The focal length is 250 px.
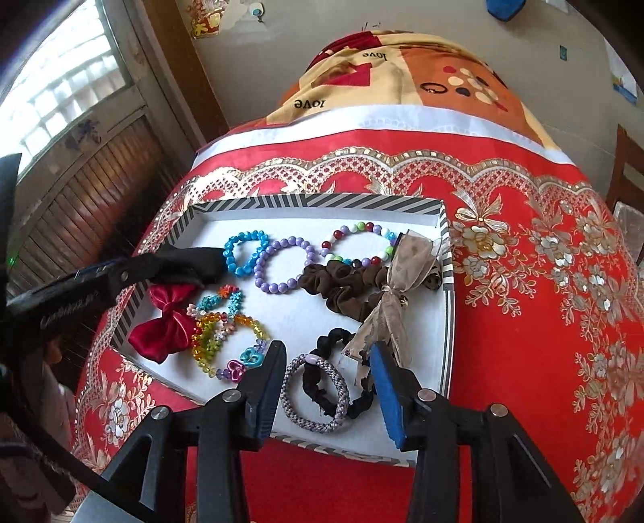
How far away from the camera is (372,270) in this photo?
201mm

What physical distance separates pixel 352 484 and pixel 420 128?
399 millimetres

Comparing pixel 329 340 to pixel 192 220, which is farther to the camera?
pixel 192 220

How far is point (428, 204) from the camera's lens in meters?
0.220

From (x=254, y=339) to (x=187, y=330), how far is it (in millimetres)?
71

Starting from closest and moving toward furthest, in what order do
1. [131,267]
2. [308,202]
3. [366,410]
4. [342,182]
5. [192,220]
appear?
[131,267] < [366,410] < [308,202] < [342,182] < [192,220]

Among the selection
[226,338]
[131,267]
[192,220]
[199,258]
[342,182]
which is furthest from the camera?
[192,220]

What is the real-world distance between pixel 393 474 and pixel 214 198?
40.4cm

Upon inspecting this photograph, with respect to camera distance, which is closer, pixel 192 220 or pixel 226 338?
pixel 226 338

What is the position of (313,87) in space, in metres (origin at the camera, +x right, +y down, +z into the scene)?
(-0.020, -0.367, 0.353)

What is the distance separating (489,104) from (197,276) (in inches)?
19.73

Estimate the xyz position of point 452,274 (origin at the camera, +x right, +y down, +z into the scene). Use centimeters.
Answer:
(9.5, -0.8, 16.8)

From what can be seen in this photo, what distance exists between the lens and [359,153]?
28.7cm

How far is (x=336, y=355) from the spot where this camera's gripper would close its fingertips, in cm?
6.3

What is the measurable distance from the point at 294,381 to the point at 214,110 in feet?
2.577

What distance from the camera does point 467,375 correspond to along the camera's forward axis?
159 millimetres

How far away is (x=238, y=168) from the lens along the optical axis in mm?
343

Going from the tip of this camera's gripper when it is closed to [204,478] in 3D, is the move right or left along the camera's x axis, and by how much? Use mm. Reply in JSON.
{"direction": "left", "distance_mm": 31}

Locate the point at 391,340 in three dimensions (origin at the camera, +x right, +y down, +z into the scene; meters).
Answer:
(0.045, 0.037, 0.160)

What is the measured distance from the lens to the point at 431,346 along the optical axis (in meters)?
0.175

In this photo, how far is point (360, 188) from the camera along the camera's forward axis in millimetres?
281

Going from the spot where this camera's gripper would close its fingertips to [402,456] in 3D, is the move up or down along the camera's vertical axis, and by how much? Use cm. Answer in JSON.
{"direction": "down", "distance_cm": 8.0}

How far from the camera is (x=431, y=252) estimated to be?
0.179 metres

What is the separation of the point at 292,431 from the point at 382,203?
223 millimetres

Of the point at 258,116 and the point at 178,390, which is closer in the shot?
the point at 178,390

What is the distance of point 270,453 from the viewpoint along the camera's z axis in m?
0.155

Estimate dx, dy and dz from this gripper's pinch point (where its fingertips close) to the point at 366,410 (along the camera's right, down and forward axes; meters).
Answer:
(0.029, 0.053, 0.031)
